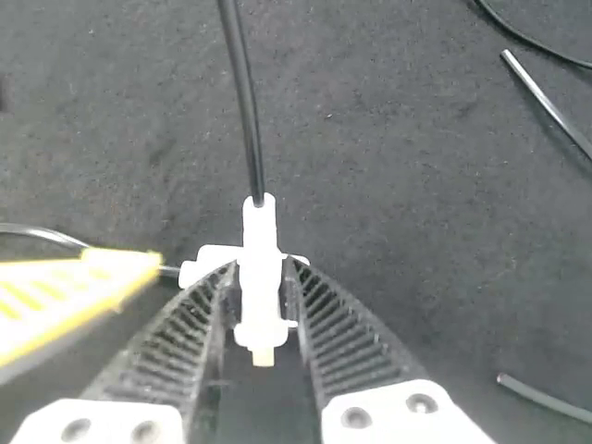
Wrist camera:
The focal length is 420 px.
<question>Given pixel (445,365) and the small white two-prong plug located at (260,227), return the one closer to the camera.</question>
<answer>The small white two-prong plug located at (260,227).</answer>
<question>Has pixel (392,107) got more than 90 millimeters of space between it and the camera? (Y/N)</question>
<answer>Y.</answer>
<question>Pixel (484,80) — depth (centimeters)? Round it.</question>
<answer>Approx. 22 centimeters.</answer>
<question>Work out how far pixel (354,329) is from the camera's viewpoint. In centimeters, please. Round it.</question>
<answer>Approx. 10 centimeters.</answer>
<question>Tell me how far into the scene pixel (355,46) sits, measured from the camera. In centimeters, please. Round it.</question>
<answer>Approx. 22 centimeters.</answer>
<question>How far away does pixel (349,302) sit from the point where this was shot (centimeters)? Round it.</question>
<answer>Approx. 10 centimeters.</answer>
